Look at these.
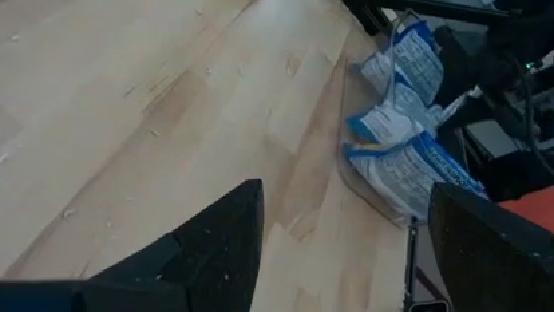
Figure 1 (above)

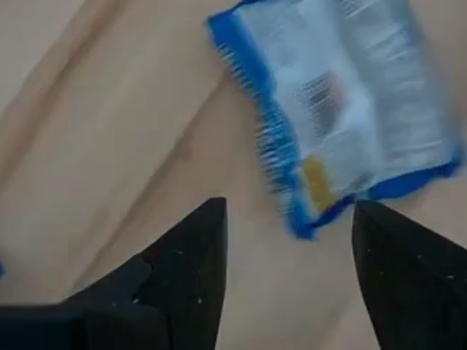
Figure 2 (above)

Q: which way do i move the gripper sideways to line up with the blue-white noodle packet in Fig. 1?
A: right
